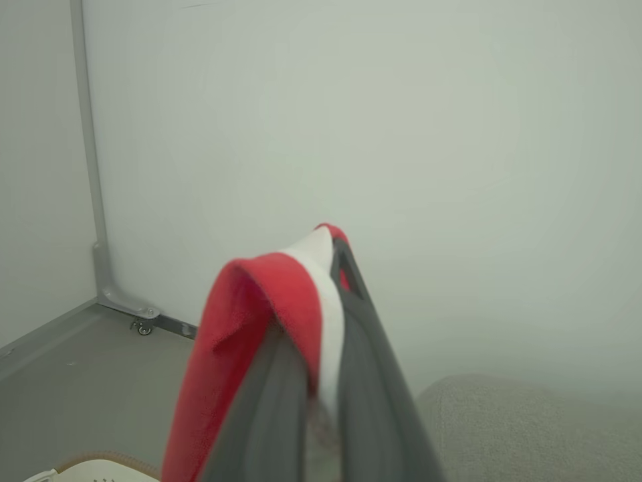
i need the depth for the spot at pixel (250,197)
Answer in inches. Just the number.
31.1
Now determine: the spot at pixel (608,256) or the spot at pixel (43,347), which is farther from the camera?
spot at pixel (43,347)
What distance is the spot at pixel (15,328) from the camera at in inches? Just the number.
30.5
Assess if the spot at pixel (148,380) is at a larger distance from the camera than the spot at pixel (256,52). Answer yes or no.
Yes
